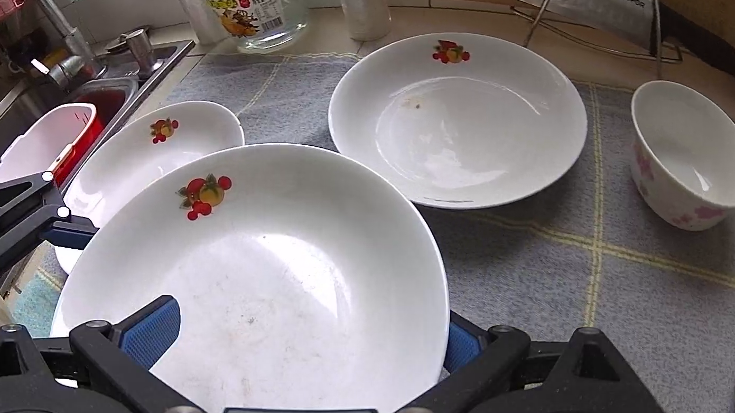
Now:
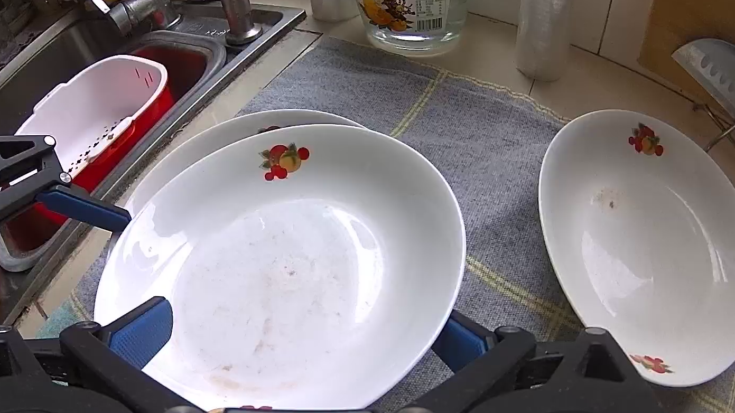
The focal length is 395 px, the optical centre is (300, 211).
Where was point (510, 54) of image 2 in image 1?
[345, 29]
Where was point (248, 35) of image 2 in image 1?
[153, 68]
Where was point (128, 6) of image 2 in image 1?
[62, 65]
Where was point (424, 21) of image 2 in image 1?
[266, 23]
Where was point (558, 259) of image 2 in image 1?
[344, 144]
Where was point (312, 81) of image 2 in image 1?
[193, 88]
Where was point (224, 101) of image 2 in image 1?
[135, 118]
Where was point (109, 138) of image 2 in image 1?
[57, 161]
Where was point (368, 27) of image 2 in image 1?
[236, 40]
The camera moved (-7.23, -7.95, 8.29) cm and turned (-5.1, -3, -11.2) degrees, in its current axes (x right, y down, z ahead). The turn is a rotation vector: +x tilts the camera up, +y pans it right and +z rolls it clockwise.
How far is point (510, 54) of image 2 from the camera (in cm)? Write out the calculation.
Match in image 1: (345, 29)
Lens distortion: too large to triangulate
Depth by eye ≈ 29.1 cm
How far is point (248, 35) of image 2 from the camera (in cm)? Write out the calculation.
Match in image 1: (153, 68)
Lens distortion: too large to triangulate
Depth by eye ≈ 38.3 cm
